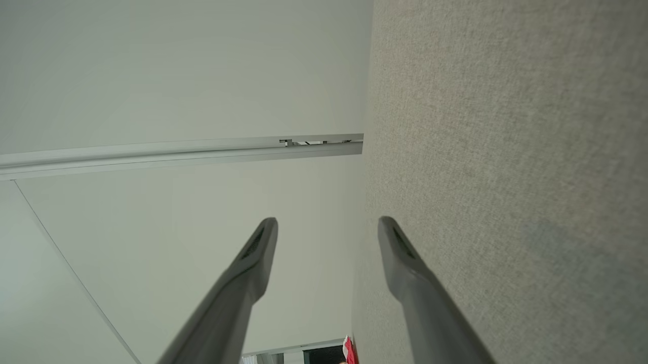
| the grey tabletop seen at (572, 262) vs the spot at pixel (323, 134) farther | the spot at pixel (323, 134) |
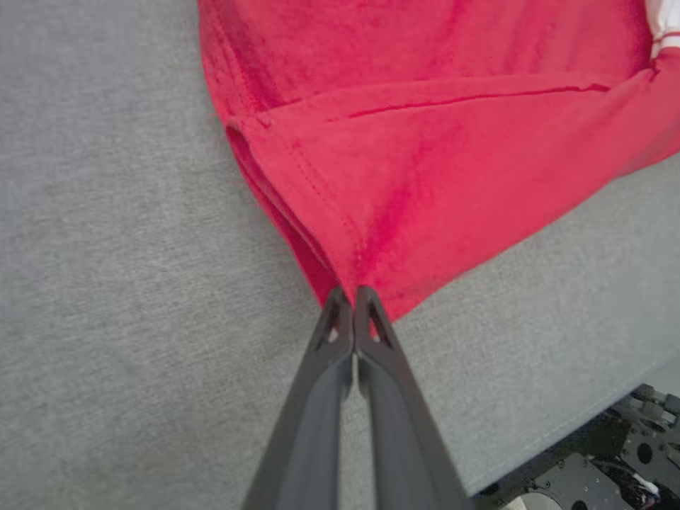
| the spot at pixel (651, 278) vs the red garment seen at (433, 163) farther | the spot at pixel (651, 278) |
